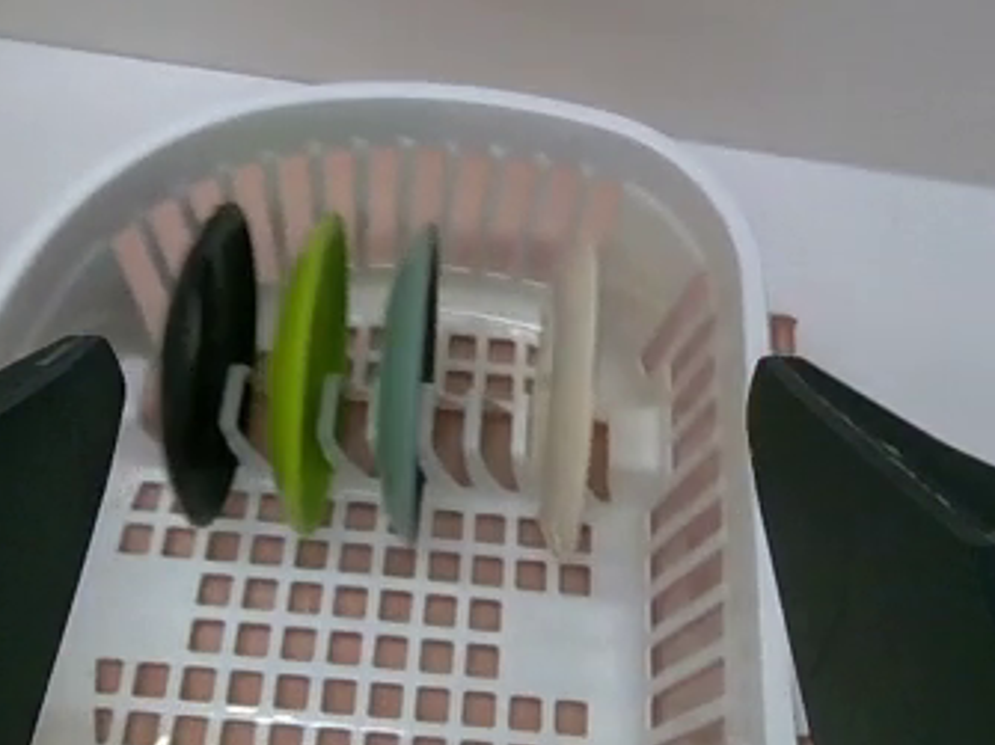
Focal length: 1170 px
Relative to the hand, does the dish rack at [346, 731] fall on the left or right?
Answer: Left.
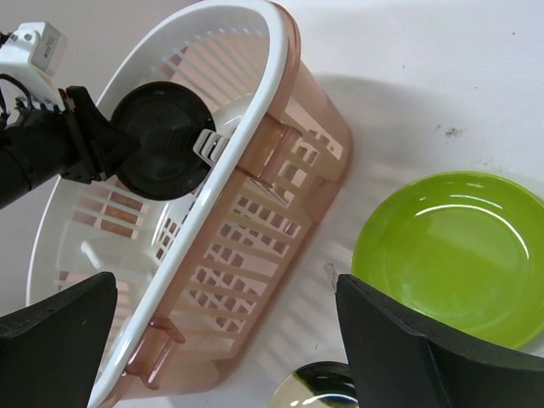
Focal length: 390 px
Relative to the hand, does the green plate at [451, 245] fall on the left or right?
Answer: Right.
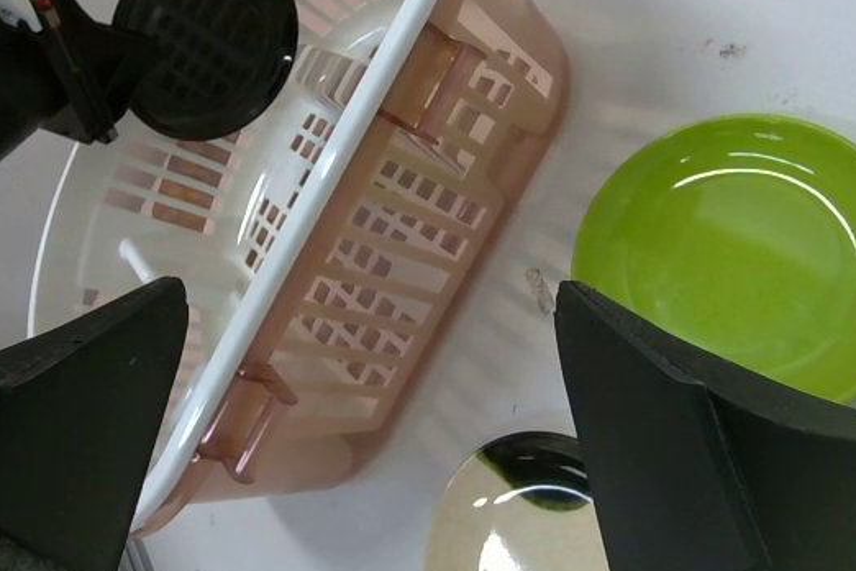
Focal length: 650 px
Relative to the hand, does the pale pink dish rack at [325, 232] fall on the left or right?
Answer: Left.
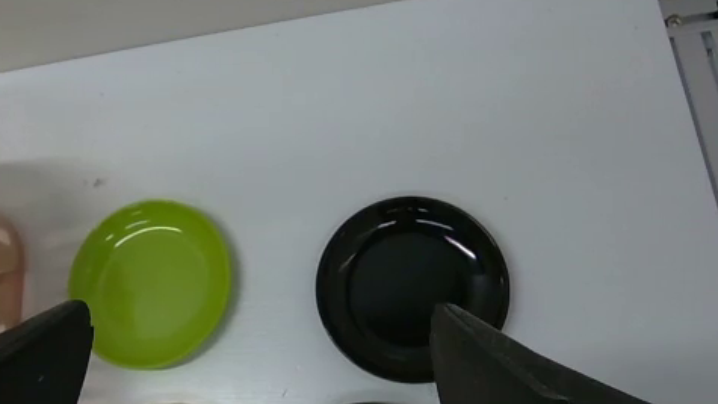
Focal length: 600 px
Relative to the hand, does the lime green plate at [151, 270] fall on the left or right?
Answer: Left.
